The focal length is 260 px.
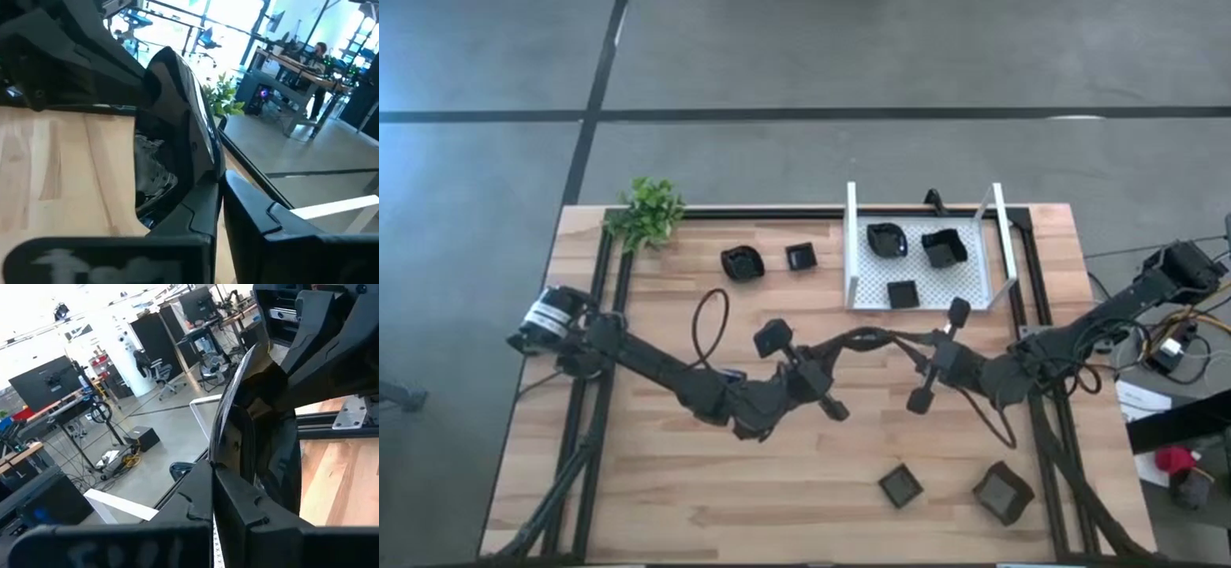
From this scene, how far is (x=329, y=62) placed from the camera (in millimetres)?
3546

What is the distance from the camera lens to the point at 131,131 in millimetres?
624

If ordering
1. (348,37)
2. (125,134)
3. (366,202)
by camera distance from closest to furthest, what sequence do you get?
(366,202), (125,134), (348,37)

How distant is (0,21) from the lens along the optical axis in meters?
0.139

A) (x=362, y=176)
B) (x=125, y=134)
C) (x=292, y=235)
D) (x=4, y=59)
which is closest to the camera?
(x=292, y=235)

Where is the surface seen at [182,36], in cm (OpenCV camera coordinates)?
(-11.8, -174.4, 425.2)

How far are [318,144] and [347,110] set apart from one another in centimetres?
141.9

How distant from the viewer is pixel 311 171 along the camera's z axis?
108.60 inches

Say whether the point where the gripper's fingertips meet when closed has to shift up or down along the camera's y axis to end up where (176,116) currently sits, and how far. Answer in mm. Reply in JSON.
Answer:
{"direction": "up", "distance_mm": 31}

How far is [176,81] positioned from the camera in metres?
0.128

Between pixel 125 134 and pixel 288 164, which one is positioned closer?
pixel 125 134

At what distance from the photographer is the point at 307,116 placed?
3.583 m

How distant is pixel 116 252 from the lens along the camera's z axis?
3.4 cm

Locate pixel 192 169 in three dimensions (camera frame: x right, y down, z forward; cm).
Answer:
(0.1, 1.3, 12.0)

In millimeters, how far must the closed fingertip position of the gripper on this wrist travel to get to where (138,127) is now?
69

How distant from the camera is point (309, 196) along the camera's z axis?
7.482 ft

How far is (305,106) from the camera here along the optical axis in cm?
328.0

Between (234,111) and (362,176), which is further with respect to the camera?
(362,176)

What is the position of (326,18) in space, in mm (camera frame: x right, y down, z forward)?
(2146, -1932, 3896)

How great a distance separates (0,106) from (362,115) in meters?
5.023

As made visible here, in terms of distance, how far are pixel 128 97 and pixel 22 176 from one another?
34.8 centimetres

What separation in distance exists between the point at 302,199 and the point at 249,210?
7.865ft

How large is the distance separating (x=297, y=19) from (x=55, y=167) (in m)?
4.505

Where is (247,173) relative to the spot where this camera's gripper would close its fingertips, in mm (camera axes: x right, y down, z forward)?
(125, 59, 507)

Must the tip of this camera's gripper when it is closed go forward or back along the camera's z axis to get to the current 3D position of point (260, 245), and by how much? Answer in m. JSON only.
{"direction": "back", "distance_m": 0.049}

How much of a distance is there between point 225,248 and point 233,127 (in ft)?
9.091

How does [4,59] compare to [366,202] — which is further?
[366,202]
